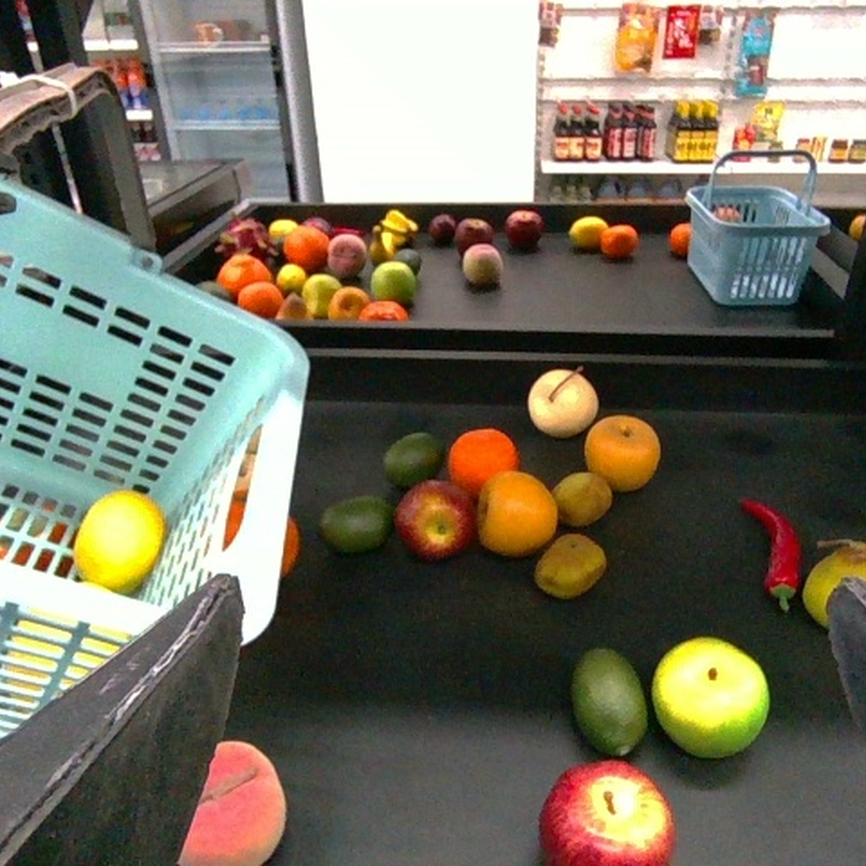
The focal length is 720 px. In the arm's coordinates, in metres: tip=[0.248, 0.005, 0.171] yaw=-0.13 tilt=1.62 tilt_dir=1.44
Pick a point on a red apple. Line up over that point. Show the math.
Red apple: pixel (608, 816)
Going straight down, the gripper lands: below the picture
Offset right in the picture ≈ 0.062 m
Offset up in the picture ≈ 0.195 m
Picture right, in the arm's axes = (cos(yaw), sin(yaw)) = (cos(-0.13), sin(-0.13)) = (0.992, -0.130)
Picture up, in the arm's axes = (-sin(yaw), cos(yaw)) = (0.130, 0.992)
Move = offset right × picture right + offset up × picture up = 0.062 × (0.992, -0.130) + 0.195 × (0.130, 0.992) = (0.087, 0.185) m
Target = tip + move = (0.248, 0.005) + (0.087, 0.185) = (0.335, 0.190) m
Length of the move = √(0.087² + 0.185²) = 0.204 m
Lined up already (within 0.02 m)? 0.204 ≥ 0.02, so no
